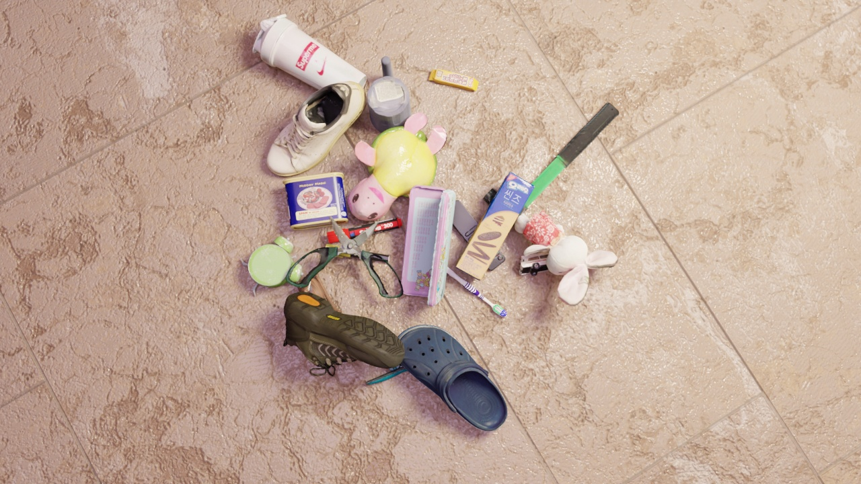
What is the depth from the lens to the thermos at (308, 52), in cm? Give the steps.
Edge pixels: (269, 18), (362, 86)
Actual span parallel to the image plane ≈ 22.3 cm
Span in the image = √((362 − 269)² + (86 − 18)²) = 115 px
Focal length ≈ 620 px
Distance from the camera = focal length × actual span / span in the image = 620 × 22.3 / 115 = 120.2 cm
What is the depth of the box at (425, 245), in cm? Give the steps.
Edge pixels: (440, 188), (428, 305)
Actual span parallel to the image plane ≈ 21.6 cm
Span in the image = √((440 − 428)² + (305 − 188)²) = 118 px
Distance from the camera = focal length × actual span / span in the image = 620 × 21.6 / 118 = 113.5 cm
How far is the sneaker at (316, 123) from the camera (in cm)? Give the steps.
Edge pixels: (354, 81), (276, 174)
Actual span parallel to the image plane ≈ 22.6 cm
Span in the image = √((354 − 276)² + (174 − 81)²) = 121 px
Distance from the camera = focal length × actual span / span in the image = 620 × 22.6 / 121 = 115.8 cm
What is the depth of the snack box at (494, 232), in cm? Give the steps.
Edge pixels: (522, 179), (467, 274)
Actual span parallel to the image plane ≈ 20.7 cm
Span in the image = √((522 − 467)² + (274 − 179)²) = 110 px
Distance from the camera = focal length × actual span / span in the image = 620 × 20.7 / 110 = 116.7 cm
